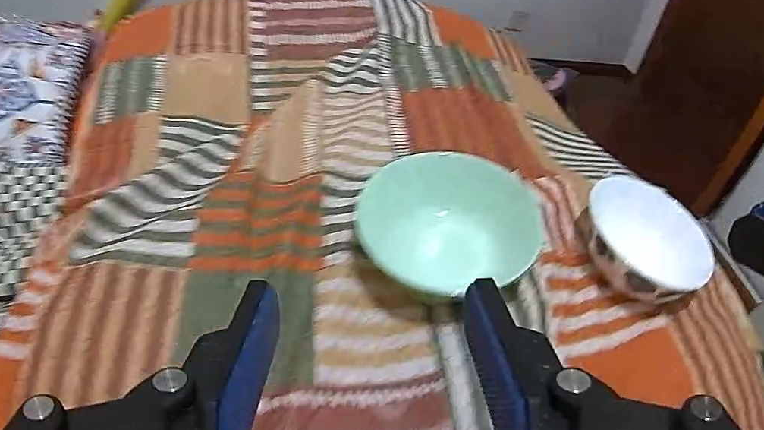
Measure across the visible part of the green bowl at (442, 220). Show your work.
True span ≈ 14.3 cm
Opposite edges: (356, 224), (542, 224)
Span in the image = 542 - 356 = 186 px
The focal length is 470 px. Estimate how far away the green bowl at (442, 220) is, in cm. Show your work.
Depth = focal length * true span / span in the image = 470 * 14.3 / 186 = 36.1 cm
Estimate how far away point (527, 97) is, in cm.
68.2
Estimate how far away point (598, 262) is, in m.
0.37
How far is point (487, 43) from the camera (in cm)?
75.8
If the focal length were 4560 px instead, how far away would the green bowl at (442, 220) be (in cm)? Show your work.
Depth = focal length * true span / span in the image = 4560 * 14.3 / 186 = 350.6 cm
